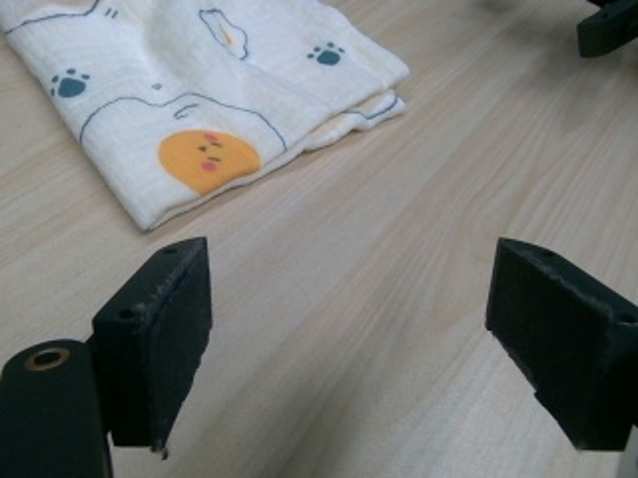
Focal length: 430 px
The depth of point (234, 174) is 0.17 m.
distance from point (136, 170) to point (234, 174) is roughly 0.04 m
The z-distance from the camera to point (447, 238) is 0.18 m.
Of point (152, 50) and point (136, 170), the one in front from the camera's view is point (136, 170).
